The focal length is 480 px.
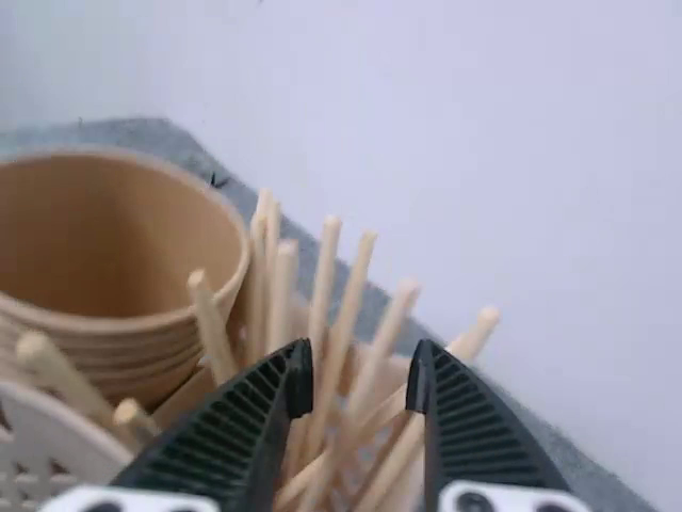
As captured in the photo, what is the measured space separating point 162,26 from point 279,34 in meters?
0.206

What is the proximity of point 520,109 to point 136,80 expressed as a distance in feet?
1.723

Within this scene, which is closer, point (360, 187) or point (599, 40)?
point (599, 40)

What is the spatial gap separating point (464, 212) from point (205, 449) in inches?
13.07

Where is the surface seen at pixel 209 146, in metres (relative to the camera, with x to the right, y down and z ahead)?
(-0.171, -0.133, 0.581)

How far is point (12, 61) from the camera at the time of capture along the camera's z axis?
2.960 ft

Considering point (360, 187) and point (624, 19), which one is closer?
point (624, 19)

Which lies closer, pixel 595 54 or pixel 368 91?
pixel 595 54

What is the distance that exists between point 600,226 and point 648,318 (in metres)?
0.069

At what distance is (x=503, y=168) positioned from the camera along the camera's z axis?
1.177 ft

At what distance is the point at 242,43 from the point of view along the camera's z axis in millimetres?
501

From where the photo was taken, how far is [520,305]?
0.379 metres

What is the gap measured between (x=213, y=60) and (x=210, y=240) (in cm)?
43.6

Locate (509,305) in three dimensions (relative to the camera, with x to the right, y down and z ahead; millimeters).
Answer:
(127, 39, 384)

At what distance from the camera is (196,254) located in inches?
6.99

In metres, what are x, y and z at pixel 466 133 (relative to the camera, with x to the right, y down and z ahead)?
(0.089, -0.095, 0.371)

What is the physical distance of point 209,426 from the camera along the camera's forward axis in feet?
0.297

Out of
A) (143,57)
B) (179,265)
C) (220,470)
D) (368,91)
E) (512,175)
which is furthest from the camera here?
(143,57)

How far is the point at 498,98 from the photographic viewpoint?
349 mm

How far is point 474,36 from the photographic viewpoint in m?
0.348

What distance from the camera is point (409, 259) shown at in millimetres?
434

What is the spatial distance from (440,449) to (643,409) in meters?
0.325

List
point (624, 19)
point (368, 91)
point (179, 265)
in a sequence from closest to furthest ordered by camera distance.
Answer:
point (179, 265)
point (624, 19)
point (368, 91)
